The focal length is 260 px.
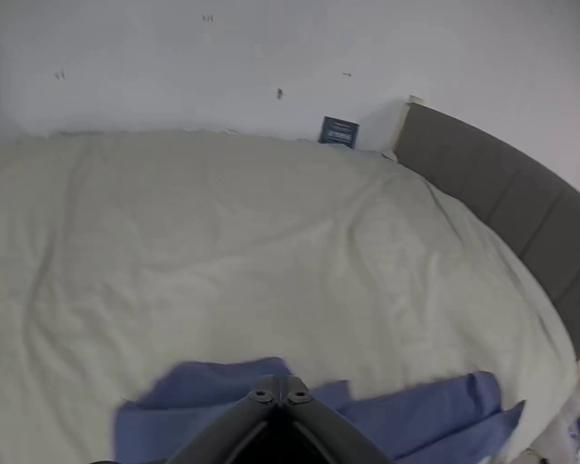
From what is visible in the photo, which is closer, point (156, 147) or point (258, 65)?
point (156, 147)

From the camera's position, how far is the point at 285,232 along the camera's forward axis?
43.9 cm

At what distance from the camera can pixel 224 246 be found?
37.8 centimetres

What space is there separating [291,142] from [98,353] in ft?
3.038

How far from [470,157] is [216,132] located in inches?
35.42

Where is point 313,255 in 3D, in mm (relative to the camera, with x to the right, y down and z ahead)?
(38, 37, 405)

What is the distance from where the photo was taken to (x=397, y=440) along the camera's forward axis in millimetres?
182

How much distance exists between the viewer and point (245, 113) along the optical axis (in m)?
1.018

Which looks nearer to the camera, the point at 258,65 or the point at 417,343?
the point at 417,343

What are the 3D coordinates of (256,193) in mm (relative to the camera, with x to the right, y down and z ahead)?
(-69, -80, 536)

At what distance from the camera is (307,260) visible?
0.395m

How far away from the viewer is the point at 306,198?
0.561 meters

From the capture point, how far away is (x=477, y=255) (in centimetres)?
53.5

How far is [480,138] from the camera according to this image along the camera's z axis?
0.677 metres

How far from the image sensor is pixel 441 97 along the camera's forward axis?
1.117 metres

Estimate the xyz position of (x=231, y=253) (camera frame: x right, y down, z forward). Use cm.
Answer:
(-8.5, 3.1, 37.0)

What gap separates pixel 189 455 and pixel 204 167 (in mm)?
627

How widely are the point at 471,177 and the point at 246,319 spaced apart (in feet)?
2.722

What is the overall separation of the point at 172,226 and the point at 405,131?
3.552 feet

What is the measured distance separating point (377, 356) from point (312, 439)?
25.9 cm

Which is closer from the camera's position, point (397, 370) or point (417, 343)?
point (397, 370)

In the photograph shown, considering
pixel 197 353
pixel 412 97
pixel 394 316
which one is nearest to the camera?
pixel 197 353

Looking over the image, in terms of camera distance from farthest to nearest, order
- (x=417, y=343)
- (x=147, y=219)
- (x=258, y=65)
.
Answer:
1. (x=258, y=65)
2. (x=147, y=219)
3. (x=417, y=343)
